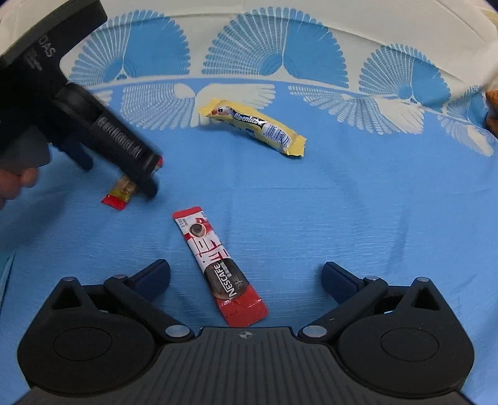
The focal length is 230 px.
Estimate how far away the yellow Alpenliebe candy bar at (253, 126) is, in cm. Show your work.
Physical size ≈ 2.6 cm
Edge pixels: (249, 135), (260, 112)
Size in pixels = √((260 - 249)² + (135 - 112)²) = 25 px
Distance = focal length · physical size / size in pixels = 230 · 2.6 / 25 = 23.9 cm
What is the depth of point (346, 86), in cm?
37.3
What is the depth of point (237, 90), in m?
0.34
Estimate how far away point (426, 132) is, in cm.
29.0
